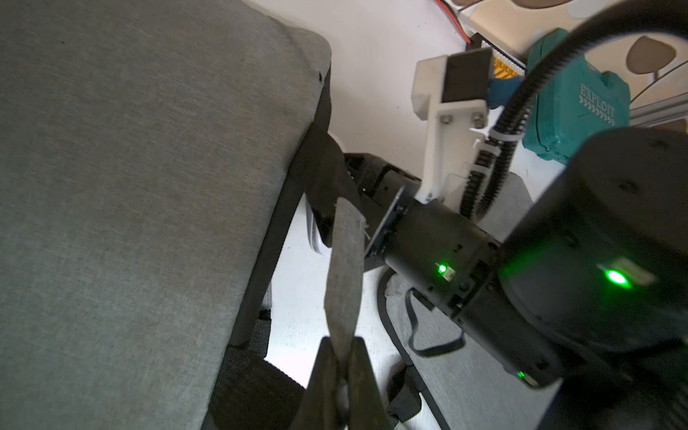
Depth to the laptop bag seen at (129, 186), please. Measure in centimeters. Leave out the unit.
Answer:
17.9
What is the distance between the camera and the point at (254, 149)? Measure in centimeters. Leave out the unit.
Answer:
21.1
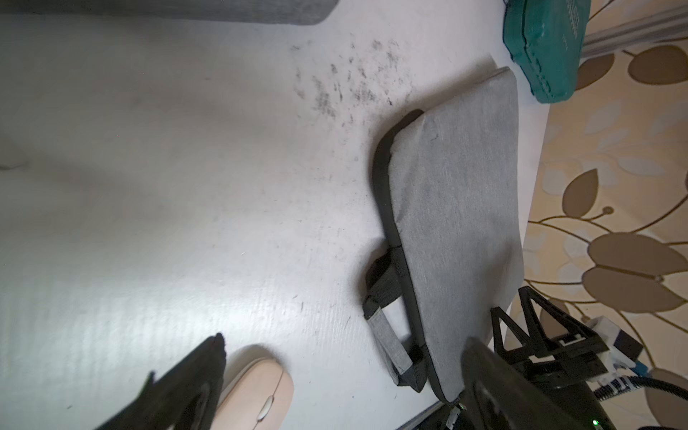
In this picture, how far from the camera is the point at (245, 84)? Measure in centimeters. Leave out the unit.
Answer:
15.6
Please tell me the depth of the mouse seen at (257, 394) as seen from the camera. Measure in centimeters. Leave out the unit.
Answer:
17.0
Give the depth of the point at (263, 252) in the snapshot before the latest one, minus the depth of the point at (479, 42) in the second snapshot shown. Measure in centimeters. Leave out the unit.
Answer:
-11.9
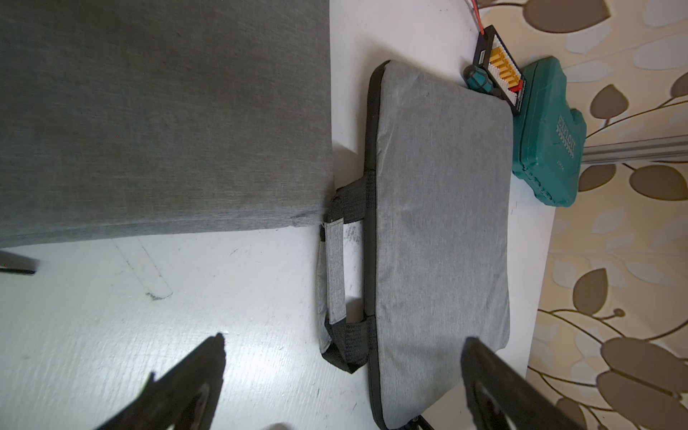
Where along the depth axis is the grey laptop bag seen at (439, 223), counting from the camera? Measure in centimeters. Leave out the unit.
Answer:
29.6
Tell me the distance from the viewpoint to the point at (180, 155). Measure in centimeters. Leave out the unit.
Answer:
14.5
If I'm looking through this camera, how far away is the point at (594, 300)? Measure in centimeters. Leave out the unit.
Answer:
56.4
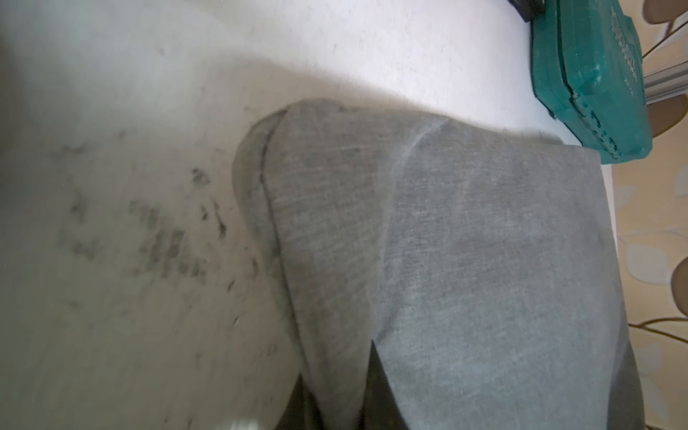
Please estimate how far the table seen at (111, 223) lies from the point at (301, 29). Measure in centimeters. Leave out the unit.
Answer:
11.1
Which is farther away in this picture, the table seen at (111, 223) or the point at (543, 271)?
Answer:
point at (543, 271)
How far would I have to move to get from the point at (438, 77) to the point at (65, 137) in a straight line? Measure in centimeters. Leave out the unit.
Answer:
19.4
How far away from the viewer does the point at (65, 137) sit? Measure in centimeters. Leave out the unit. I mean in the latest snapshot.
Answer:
7.4
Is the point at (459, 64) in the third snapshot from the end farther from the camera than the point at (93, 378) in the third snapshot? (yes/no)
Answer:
Yes.
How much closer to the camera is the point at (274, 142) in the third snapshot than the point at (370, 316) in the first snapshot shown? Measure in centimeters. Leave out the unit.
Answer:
12.2
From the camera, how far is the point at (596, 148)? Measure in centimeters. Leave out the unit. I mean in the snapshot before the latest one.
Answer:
60.7
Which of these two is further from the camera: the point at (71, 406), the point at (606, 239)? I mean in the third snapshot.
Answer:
point at (606, 239)
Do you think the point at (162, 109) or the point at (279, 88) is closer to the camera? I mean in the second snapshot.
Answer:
point at (162, 109)
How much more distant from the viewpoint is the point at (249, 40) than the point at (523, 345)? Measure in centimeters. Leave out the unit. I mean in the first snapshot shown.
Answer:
9.5
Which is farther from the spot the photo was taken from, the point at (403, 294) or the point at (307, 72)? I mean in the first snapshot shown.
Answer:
point at (403, 294)
